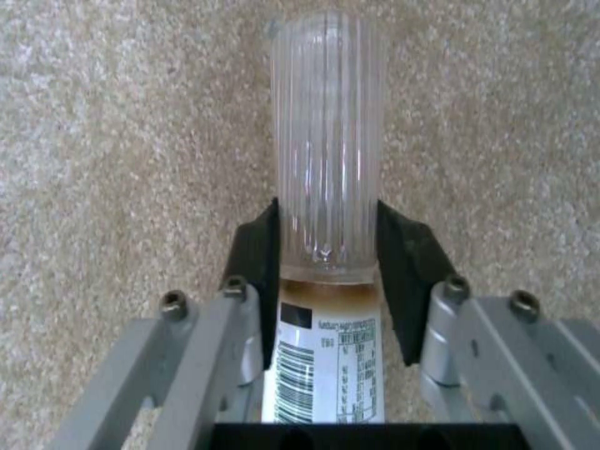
Input: Of the bottle @ (x=328, y=156) and the spot at pixel (x=501, y=45), which is a longer way from the camera?
(a) the spot at pixel (x=501, y=45)
(b) the bottle @ (x=328, y=156)
Output: a
Input: Of the spot at pixel (x=233, y=313) and the spot at pixel (x=42, y=293), which is a longer way from the camera?
(a) the spot at pixel (x=233, y=313)
(b) the spot at pixel (x=42, y=293)
Output: b
Input: Of the spot at pixel (x=384, y=235) and the spot at pixel (x=117, y=285), which is a longer way from the camera?
(a) the spot at pixel (x=384, y=235)
(b) the spot at pixel (x=117, y=285)
Output: b
Input: Of the spot at pixel (x=22, y=209) and the spot at pixel (x=363, y=244), which is a longer way from the camera?
(a) the spot at pixel (x=363, y=244)
(b) the spot at pixel (x=22, y=209)
Output: b
